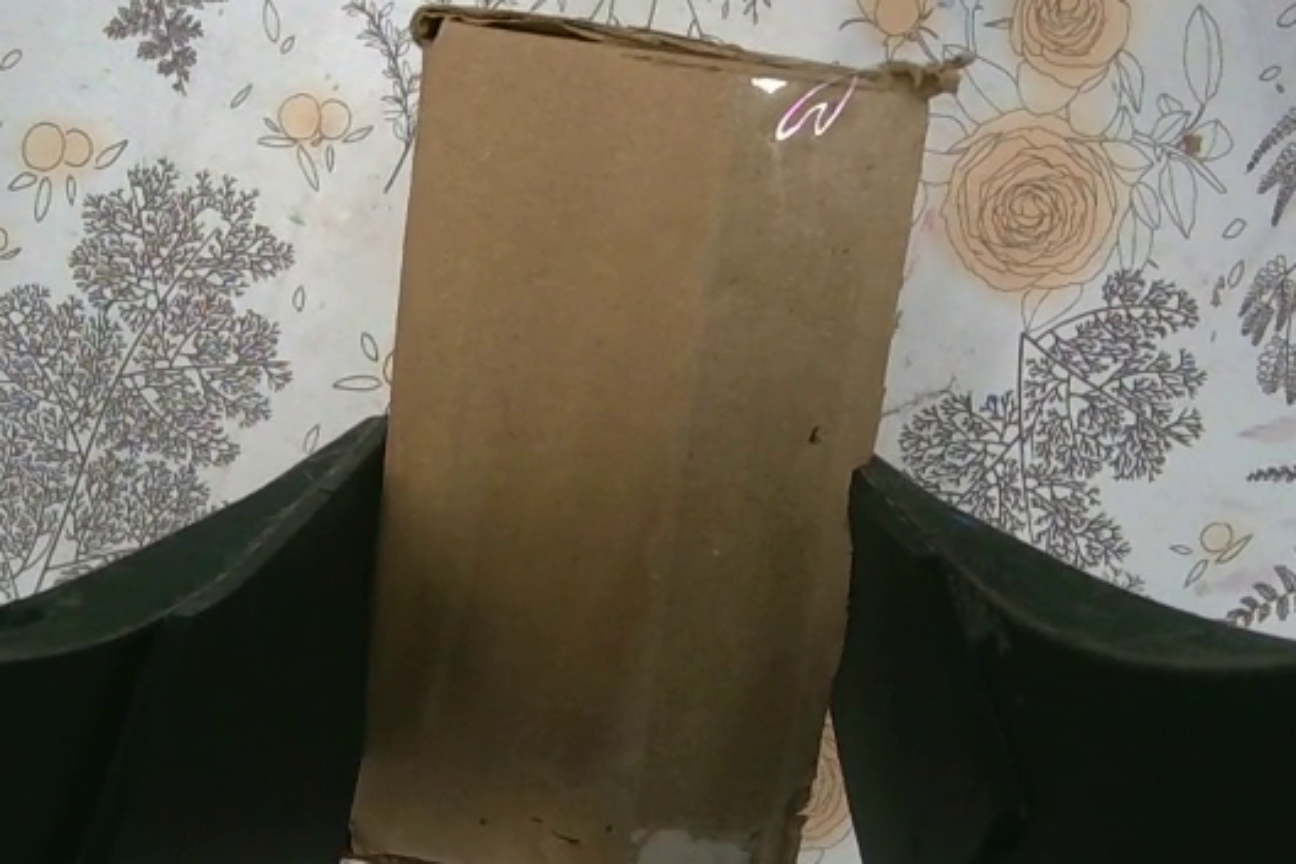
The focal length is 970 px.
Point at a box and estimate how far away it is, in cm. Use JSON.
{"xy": [659, 222], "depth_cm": 11.5}
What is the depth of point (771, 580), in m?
0.12
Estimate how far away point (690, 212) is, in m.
0.11
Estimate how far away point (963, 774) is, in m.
0.08
